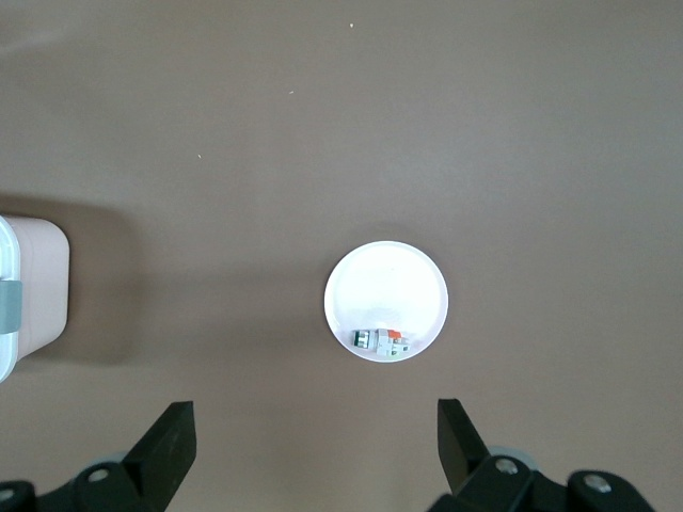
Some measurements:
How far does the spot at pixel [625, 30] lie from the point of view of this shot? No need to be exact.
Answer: 582 millimetres.
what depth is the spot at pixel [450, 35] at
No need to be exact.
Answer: 592 millimetres.
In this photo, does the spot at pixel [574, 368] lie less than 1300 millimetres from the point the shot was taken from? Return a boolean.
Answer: True
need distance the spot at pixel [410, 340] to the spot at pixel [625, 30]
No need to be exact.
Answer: 543 millimetres.
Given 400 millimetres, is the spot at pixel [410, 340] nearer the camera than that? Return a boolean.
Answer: False
